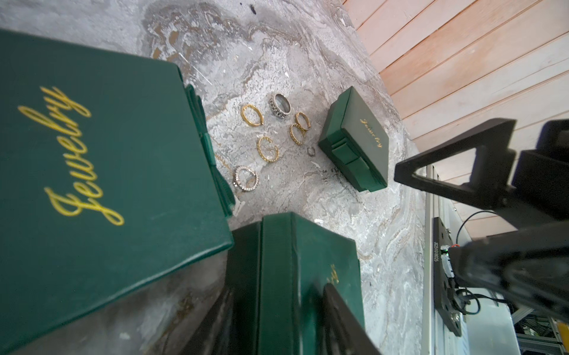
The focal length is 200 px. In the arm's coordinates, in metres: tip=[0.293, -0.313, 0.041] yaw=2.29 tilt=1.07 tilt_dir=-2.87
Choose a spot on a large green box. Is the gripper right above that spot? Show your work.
Large green box: at (115, 193)
Going straight down, the gripper lands at: (279, 294)
Offset right in the picture ≈ -0.071 m
Offset up in the picture ≈ 0.029 m
Picture right, in the arm's axes = (cos(yaw), sin(yaw)) = (cos(2.29), sin(2.29)) = (-0.659, 0.752)
Picture up, in the arm's axes = (-sin(yaw), cos(yaw)) = (-0.752, -0.659)
Move = offset right × picture right + offset up × picture up = -0.071 × (-0.659, 0.752) + 0.029 × (-0.752, -0.659) = (0.025, -0.073) m
Target = tip + move = (0.293, -0.313) + (0.025, -0.073) = (0.318, -0.386) m
Length of the move = √(0.025² + (-0.073)²) = 0.077 m
Lined up (within 0.02 m)? 0.077 ≥ 0.02, so no
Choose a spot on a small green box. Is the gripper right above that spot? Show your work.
Small green box: at (354, 139)
Going straight down, the gripper lands at: (279, 294)
Offset right in the picture ≈ 0.085 m
Offset up in the picture ≈ 0.118 m
Picture right, in the arm's axes = (cos(yaw), sin(yaw)) = (cos(2.29), sin(2.29)) = (-0.659, 0.752)
Picture up, in the arm's axes = (-sin(yaw), cos(yaw)) = (-0.752, -0.659)
Move = offset right × picture right + offset up × picture up = 0.085 × (-0.659, 0.752) + 0.118 × (-0.752, -0.659) = (-0.145, -0.014) m
Target = tip + move = (0.293, -0.313) + (-0.145, -0.014) = (0.148, -0.327) m
Length of the move = √((-0.145)² + (-0.014)²) = 0.146 m
Lined up (within 0.02 m)? 0.146 ≥ 0.02, so no
